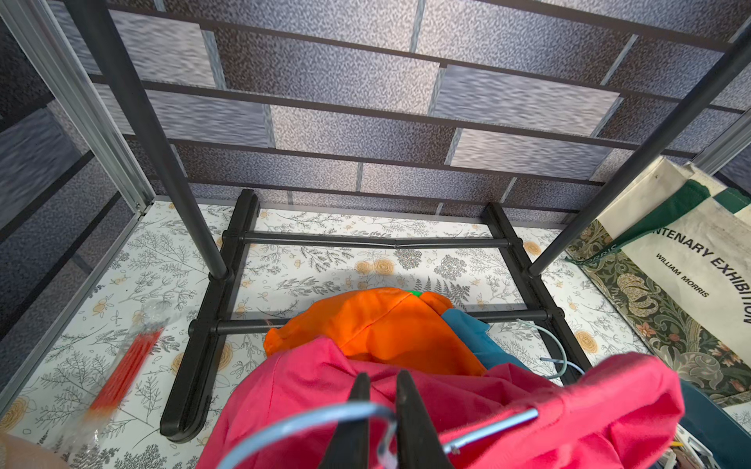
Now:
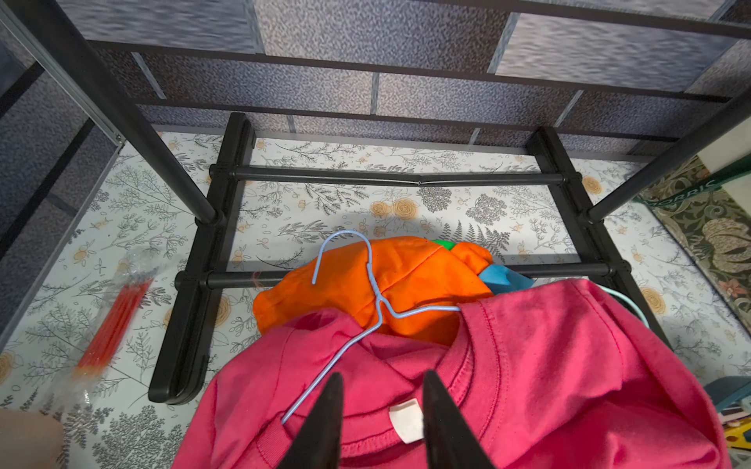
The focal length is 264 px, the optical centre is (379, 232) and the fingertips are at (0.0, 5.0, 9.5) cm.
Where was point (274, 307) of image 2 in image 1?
[282, 340]
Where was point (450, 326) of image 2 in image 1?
[419, 354]
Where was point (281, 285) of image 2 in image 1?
[287, 326]
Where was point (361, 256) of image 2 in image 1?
[349, 301]
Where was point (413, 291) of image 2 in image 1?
[390, 327]
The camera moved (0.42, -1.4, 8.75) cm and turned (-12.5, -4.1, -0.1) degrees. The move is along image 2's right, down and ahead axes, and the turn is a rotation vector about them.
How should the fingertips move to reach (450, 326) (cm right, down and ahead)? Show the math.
In image 1: (419, 354)
Lens distortion: small, but non-square pixels can throw off triangulation
Estimated depth ≈ 23.1 cm
Right of the camera ≈ 6.2 cm
Down from the camera ≈ 7.7 cm
From the fingertips = (right, down, depth) − fingertips = (6.2, 7.7, 23.1) − (0.0, 5.0, 9.5) = (6.2, 2.7, 13.6) cm
Between the fingers? no
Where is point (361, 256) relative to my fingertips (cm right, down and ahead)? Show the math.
In image 1: (349, 301)
Lens distortion: small, but non-square pixels can throw off triangulation
Estimated depth ≈ 25.7 cm
Right of the camera ≈ -1.7 cm
Down from the camera ≈ 2.1 cm
From the fingertips = (right, down, depth) − fingertips = (-1.7, 2.1, 25.7) − (0.0, 5.0, 9.5) = (-1.7, -2.9, 16.2) cm
Between the fingers? no
